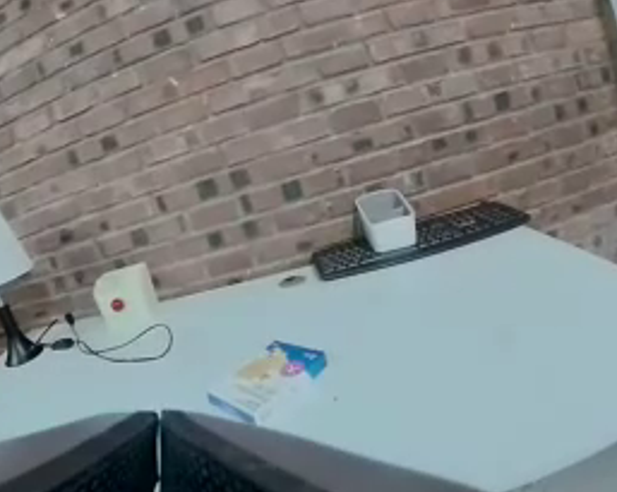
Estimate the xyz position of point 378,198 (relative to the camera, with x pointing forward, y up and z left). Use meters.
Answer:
(0.838, 0.104, -0.155)

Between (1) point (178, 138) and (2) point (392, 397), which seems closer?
(2) point (392, 397)

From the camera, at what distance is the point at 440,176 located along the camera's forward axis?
2.848 ft

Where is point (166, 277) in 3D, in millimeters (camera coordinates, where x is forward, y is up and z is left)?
(823, -78, 333)

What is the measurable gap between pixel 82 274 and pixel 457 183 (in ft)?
3.068

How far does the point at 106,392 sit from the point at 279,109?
2.141 ft

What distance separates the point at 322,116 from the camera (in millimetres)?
790

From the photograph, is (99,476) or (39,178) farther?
(39,178)

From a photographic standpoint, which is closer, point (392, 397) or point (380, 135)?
point (392, 397)

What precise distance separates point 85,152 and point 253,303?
0.522m

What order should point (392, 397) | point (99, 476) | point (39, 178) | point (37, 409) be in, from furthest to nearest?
point (39, 178), point (37, 409), point (392, 397), point (99, 476)

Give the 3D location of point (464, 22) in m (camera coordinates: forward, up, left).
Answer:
(0.791, 0.491, -0.388)

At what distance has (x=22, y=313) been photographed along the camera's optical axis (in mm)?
782

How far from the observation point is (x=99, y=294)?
0.705 meters

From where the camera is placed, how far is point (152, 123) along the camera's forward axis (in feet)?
2.382

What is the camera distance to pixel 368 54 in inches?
30.43

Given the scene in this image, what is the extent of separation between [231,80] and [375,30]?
0.336 metres

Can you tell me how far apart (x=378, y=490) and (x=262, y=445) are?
31 millimetres

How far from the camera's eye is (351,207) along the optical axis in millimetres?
852

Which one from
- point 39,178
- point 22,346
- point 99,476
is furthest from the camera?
point 39,178

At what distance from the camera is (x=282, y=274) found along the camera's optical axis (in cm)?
83.4

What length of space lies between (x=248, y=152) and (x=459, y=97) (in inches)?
19.64

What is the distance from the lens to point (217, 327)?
2.113 feet
